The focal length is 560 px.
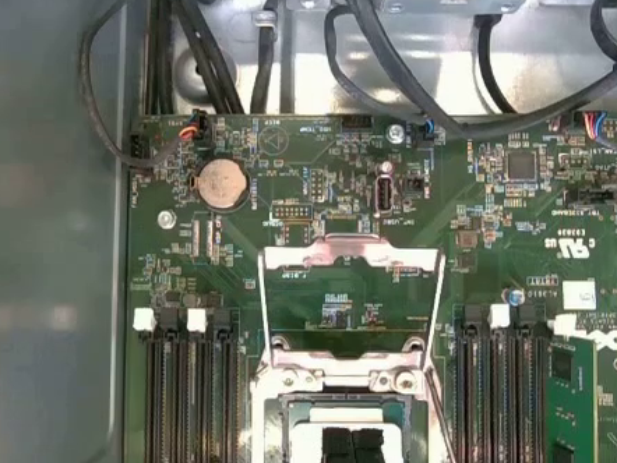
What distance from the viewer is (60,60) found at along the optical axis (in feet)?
0.588

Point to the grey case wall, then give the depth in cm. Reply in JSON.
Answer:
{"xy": [2, 246], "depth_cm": 14.7}

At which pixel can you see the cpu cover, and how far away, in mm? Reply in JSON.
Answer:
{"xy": [351, 260], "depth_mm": 225}

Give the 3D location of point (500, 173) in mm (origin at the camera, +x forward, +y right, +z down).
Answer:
(226, 79, -24)

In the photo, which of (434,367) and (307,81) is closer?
(434,367)

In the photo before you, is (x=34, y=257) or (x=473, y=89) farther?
(x=473, y=89)

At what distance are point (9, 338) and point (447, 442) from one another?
0.161 m

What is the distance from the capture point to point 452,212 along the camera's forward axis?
0.226 metres

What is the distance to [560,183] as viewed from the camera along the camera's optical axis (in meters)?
0.225

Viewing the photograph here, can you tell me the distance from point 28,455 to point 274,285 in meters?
0.104

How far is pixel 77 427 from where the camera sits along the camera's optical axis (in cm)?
19.2

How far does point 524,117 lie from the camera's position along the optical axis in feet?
0.719

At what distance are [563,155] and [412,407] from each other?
12.0 centimetres

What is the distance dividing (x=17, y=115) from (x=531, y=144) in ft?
0.614

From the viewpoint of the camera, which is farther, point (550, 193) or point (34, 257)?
point (550, 193)

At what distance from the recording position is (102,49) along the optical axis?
210 millimetres

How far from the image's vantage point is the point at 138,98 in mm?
242

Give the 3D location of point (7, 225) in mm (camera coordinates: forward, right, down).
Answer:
(149, -81, -2)

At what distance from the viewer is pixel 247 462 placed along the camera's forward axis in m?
0.220
